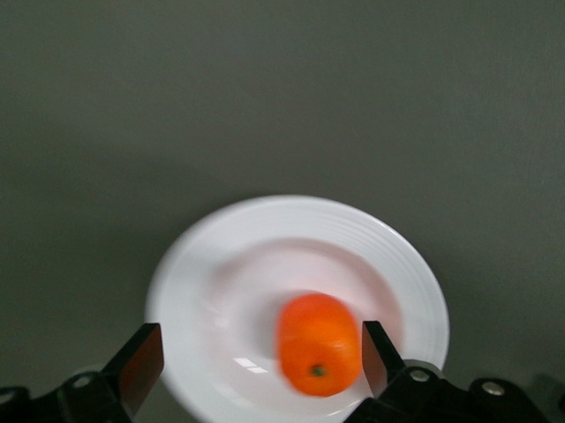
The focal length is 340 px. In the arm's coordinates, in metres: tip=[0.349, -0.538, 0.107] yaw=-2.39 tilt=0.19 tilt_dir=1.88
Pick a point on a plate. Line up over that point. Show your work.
Plate: at (261, 251)
Spot straight below the gripper: (281, 264)
Gap right in the picture ≈ -0.014 m
Gap up in the picture ≈ 0.012 m
Picture right, in the arm's axes = (cos(yaw), sin(yaw)) = (cos(-2.39), sin(-2.39)) = (-0.731, -0.683)
Picture up, in the arm's axes = (-sin(yaw), cos(yaw)) = (0.683, -0.731)
Move = gap right × picture right + gap up × picture up = -0.014 × (-0.731, -0.683) + 0.012 × (0.683, -0.731) = (0.018, 0.001) m
New position = tip + move = (0.349, -0.538) + (0.018, 0.001) = (0.367, -0.537) m
Distance to move = √(0.018² + 0.001²) = 0.018 m
Lined up to begin with (within 0.02 m)? 0.018 < 0.02, so yes
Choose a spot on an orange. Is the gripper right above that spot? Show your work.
Orange: at (319, 339)
Spot straight below the gripper: (281, 264)
Gap right in the picture ≈ 0.028 m
Gap up in the picture ≈ -0.034 m
Picture right, in the arm's axes = (cos(yaw), sin(yaw)) = (cos(-2.39), sin(-2.39)) = (-0.731, -0.683)
Picture up, in the arm's axes = (-sin(yaw), cos(yaw)) = (0.683, -0.731)
Move = gap right × picture right + gap up × picture up = 0.028 × (-0.731, -0.683) + (-0.034) × (0.683, -0.731) = (-0.044, 0.006) m
New position = tip + move = (0.349, -0.538) + (-0.044, 0.006) = (0.305, -0.532) m
Distance to move = √((-0.044)² + 0.006²) = 0.044 m
Lined up (within 0.02 m)? 0.044 ≥ 0.02, so no
